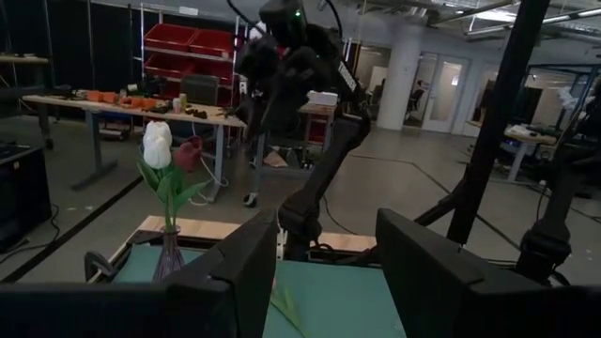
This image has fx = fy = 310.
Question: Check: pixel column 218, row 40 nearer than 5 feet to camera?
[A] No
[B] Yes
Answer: [A] No

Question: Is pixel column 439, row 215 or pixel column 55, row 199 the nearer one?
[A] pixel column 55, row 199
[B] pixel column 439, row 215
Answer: [B] pixel column 439, row 215

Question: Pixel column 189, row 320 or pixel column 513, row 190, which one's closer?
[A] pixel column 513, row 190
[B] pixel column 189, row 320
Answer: [B] pixel column 189, row 320

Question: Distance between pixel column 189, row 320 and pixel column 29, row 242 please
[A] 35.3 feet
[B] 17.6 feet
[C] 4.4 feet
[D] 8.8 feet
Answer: [D] 8.8 feet

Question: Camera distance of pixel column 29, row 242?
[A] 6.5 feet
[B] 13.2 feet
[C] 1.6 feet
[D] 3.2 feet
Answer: [A] 6.5 feet

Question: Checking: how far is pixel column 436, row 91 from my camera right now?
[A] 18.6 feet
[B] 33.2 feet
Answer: [A] 18.6 feet

